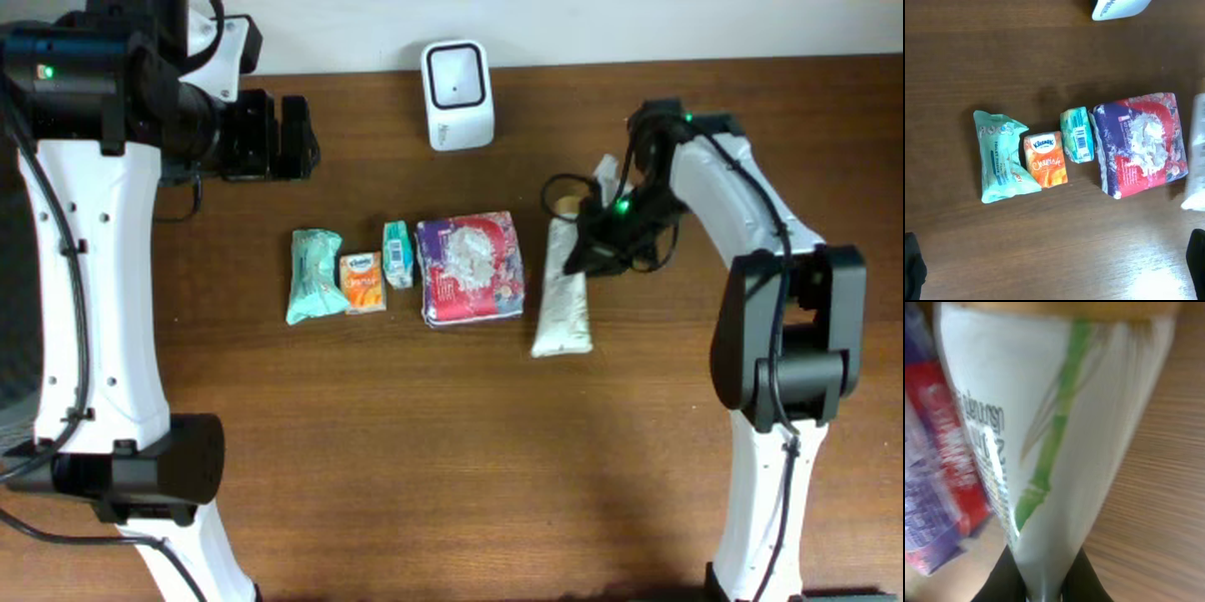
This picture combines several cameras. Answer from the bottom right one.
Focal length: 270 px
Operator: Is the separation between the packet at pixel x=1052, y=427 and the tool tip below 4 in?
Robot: yep
